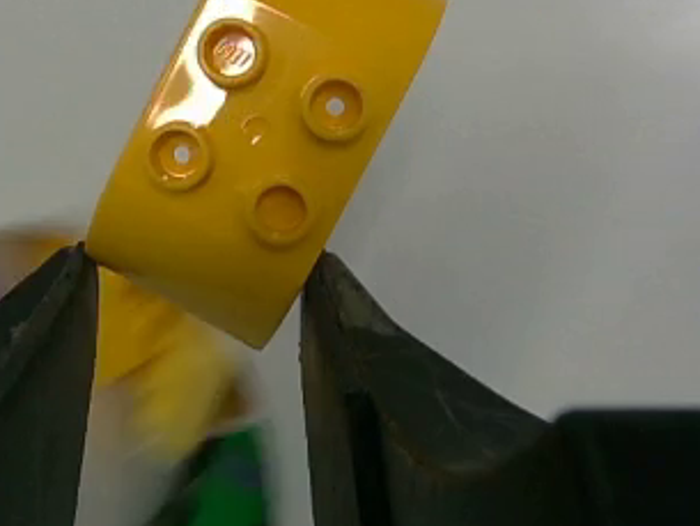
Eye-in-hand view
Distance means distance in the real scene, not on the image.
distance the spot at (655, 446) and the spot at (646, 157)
The distance is about 27.1 centimetres.
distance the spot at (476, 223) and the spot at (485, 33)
The distance is about 6.3 centimetres.
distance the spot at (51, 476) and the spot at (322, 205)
The distance is about 4.9 centimetres.
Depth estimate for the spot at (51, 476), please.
Roughly 10.9 centimetres.
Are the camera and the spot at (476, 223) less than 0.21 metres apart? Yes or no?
No
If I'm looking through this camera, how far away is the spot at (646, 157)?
About 29.2 centimetres from the camera.
